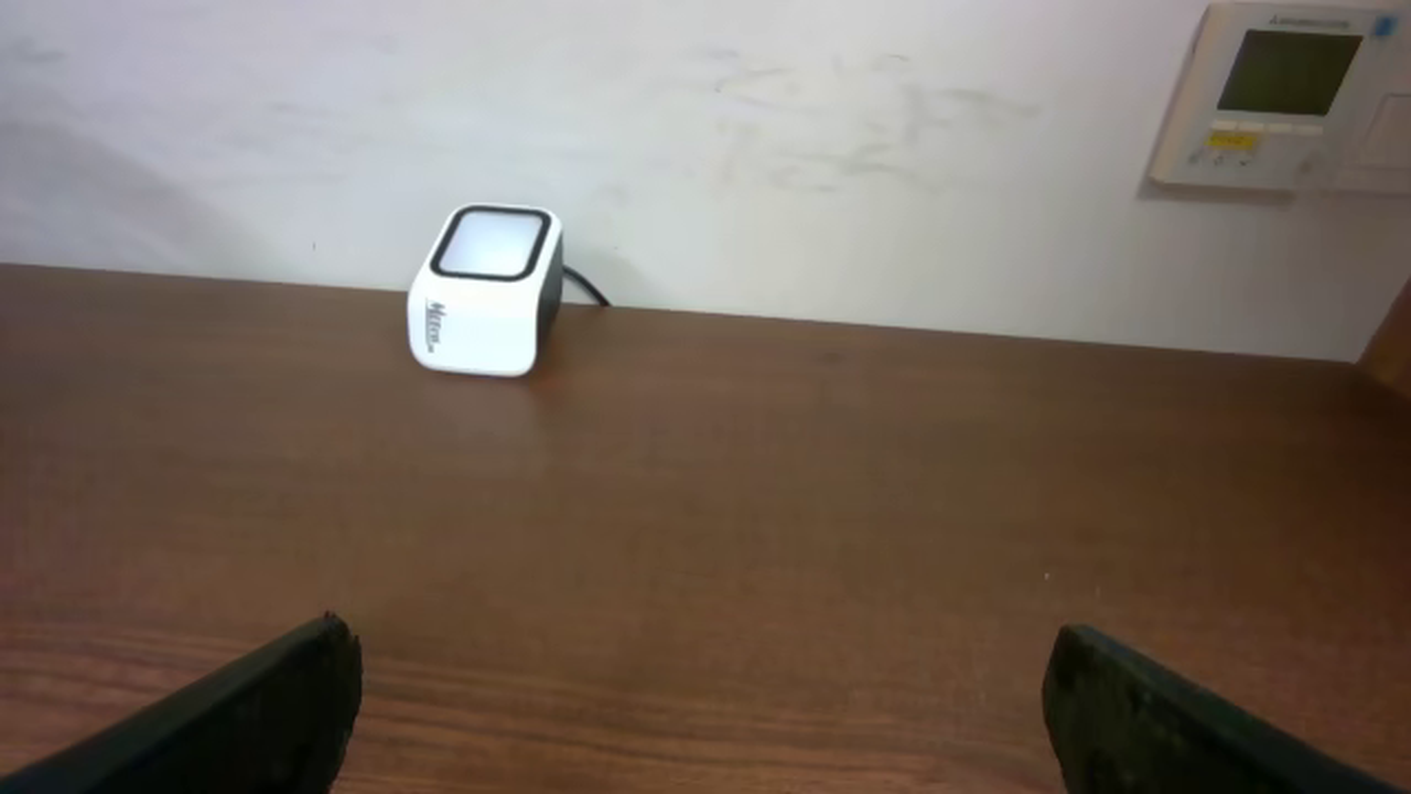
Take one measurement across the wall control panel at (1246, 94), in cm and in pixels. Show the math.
Physical size ≈ 14.5 cm
Edge pixels: (1178, 91), (1367, 101)
Size in the image = √((1367 − 1178)² + (101 − 91)²) = 189 px
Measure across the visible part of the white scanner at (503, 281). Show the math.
Physical size ≈ 14.1 cm
Edge pixels: (414, 356), (563, 232)
Size in the image = √((563 − 414)² + (356 − 232)²) = 194 px
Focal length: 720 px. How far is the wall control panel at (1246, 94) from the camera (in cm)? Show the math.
Depth = focal length × physical size ÷ size in the image = 720 × 14.5 ÷ 189 = 55.2 cm
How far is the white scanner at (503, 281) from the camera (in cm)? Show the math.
Depth = focal length × physical size ÷ size in the image = 720 × 14.1 ÷ 194 = 52.3 cm
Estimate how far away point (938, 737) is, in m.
0.28
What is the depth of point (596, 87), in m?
0.56
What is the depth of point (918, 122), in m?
0.56
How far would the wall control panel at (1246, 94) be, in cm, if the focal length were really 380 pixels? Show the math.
Depth = focal length × physical size ÷ size in the image = 380 × 14.5 ÷ 189 = 29.2 cm
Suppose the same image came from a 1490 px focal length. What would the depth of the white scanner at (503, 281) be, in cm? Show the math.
Depth = focal length × physical size ÷ size in the image = 1490 × 14.1 ÷ 194 = 108.3 cm
